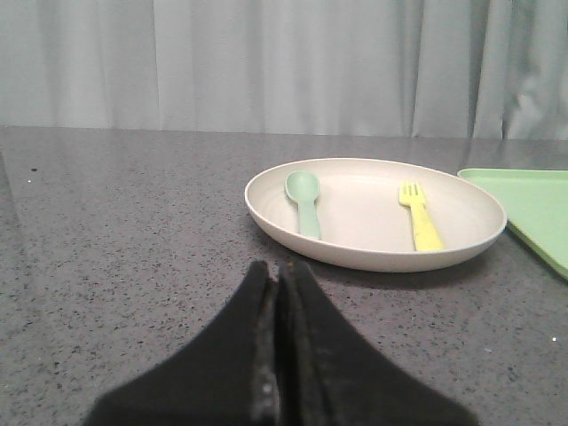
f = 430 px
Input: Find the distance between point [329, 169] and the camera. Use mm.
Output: 489 millimetres
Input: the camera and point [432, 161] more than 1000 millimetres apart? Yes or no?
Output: no
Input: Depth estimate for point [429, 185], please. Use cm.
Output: 46.0 centimetres
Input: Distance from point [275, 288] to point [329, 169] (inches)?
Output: 15.1 inches
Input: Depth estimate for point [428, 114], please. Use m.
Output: 0.753 metres
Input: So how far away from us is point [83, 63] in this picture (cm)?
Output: 71.8 centimetres
